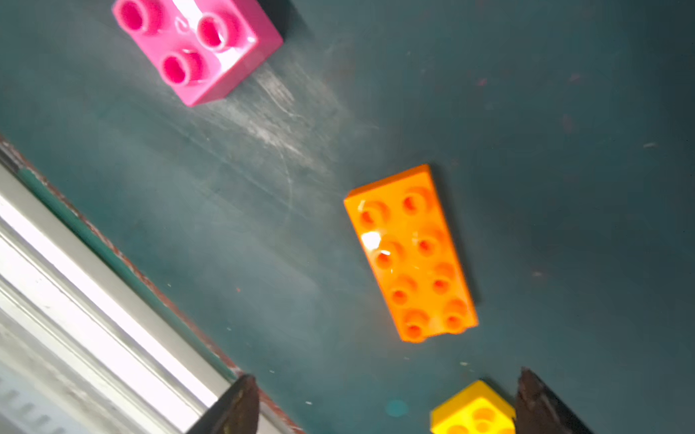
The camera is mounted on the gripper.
which of the loose magenta brick at (198, 15) and the yellow brick at (476, 424) does the camera see from farther away
The yellow brick.

which of the orange brick at (410, 253) and the surface at (179, 345) does the camera see from farther away
The surface at (179, 345).

which of the surface at (575, 28) and the surface at (10, 134) does the camera see from farther away
The surface at (10, 134).

which of the surface at (163, 237) and the surface at (499, 144) does the camera see from farther away
The surface at (163, 237).

I'm wondering how far the orange brick at (410, 253) is from the surface at (499, 144).
About 4.7 cm.

